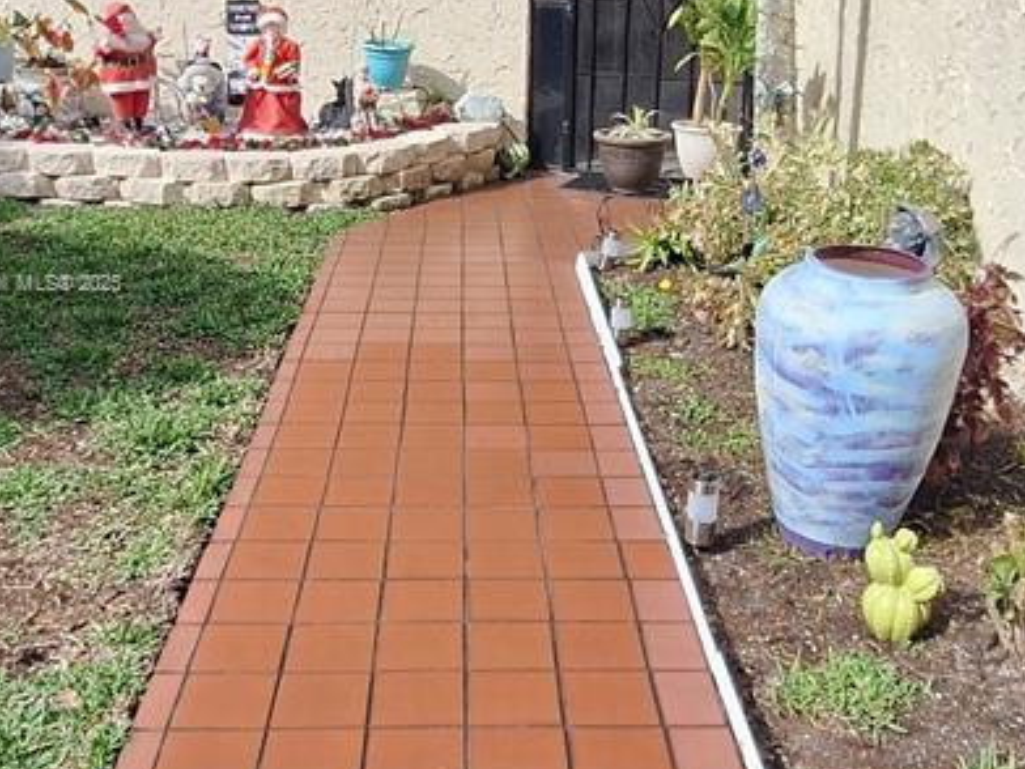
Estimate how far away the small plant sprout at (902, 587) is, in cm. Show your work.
Edges: (902, 526), (902, 648)
True size ≈ 25.0 cm
Apparent size = 648 - 526 = 122 px
Focal length ≈ 1270 px
Depth = focal length · true size / apparent size = 1270 · 25.0 / 122 = 260.2 cm
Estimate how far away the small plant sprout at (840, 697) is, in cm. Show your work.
Edges: (779, 669), (920, 707)
True size ≈ 28.4 cm
Apparent size = √((920 - 779)² + (707 - 669)²) = 146 px
Depth = focal length · true size / apparent size = 1270 · 28.4 / 146 = 247.0 cm
